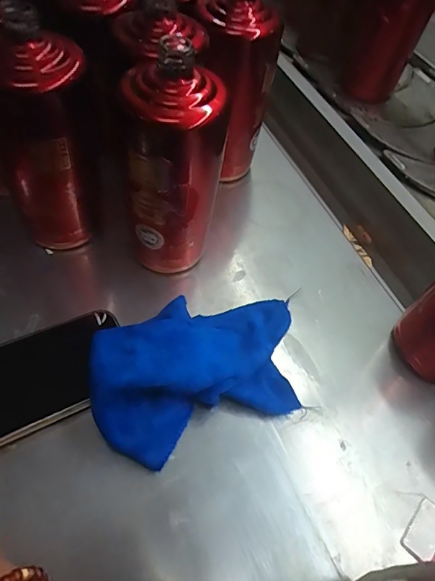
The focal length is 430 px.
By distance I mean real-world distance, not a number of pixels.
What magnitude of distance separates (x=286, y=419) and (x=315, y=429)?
0.97 inches

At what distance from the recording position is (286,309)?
407 mm

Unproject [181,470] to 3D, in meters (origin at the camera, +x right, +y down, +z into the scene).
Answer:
(-0.027, 0.131, 0.313)

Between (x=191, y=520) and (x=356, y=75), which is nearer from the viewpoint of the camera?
(x=191, y=520)

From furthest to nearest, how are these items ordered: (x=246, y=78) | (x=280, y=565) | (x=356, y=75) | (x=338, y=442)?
(x=356, y=75), (x=246, y=78), (x=338, y=442), (x=280, y=565)

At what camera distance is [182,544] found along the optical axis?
29.0 centimetres

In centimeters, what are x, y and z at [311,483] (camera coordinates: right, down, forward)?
(7.0, 14.4, 32.1)

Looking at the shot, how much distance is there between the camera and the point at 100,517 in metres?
0.29

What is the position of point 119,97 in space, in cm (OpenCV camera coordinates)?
(-7.6, -14.8, 33.0)

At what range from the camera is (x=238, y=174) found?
49.6 centimetres

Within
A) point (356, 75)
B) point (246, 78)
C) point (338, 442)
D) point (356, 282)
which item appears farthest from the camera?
point (356, 75)

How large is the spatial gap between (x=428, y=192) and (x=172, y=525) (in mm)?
419

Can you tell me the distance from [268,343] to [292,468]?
103 millimetres

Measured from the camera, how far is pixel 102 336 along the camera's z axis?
0.33 metres

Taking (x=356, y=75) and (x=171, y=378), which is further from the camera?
(x=356, y=75)

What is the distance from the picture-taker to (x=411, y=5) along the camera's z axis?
46.5 cm

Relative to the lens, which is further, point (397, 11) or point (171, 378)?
point (397, 11)

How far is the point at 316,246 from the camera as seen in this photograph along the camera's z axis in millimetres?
453

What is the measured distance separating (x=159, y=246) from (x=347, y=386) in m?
0.21

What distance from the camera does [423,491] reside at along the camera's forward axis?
12.80 inches

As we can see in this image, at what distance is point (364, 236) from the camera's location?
506mm

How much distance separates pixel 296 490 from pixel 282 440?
1.44 inches

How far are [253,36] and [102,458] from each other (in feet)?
1.20
